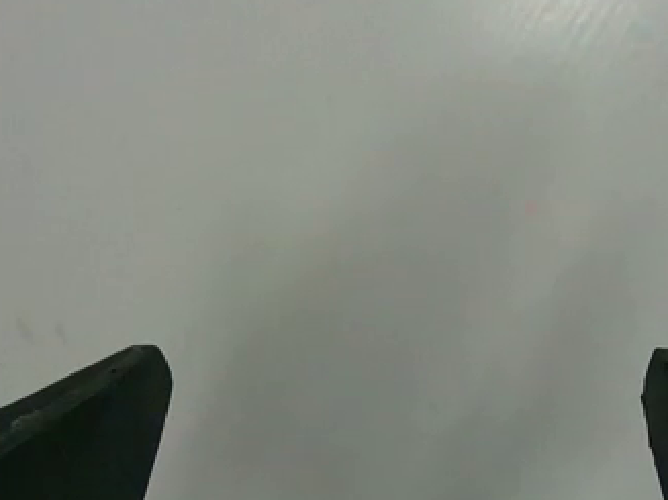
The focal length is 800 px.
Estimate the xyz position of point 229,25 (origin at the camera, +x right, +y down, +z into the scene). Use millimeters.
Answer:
(-37, -80, 294)

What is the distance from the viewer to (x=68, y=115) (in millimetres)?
313

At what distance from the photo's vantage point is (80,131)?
0.313m

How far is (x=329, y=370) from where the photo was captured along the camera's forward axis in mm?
313

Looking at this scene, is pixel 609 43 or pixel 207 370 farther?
pixel 207 370

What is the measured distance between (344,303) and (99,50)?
12.9cm

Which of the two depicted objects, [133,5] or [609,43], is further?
[133,5]

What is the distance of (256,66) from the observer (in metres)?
0.295

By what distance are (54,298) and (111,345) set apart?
29 mm

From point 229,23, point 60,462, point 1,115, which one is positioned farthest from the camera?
point 1,115

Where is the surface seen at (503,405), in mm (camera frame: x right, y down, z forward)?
(65, 60, 301)

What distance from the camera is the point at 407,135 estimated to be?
28.9cm

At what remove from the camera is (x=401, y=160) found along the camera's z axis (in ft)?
0.954

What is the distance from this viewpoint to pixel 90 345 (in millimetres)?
331

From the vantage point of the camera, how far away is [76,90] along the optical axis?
1.019ft

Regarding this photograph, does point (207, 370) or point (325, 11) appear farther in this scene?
point (207, 370)

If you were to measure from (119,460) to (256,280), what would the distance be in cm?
17.9

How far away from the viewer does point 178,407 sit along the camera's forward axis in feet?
1.079

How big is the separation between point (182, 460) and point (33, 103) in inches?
5.94

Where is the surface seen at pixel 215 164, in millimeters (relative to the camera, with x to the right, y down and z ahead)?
(-43, -32, 305)

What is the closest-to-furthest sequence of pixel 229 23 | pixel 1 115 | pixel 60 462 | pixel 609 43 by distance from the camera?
pixel 60 462, pixel 609 43, pixel 229 23, pixel 1 115

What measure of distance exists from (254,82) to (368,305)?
0.092 meters

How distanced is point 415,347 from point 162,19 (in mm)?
152
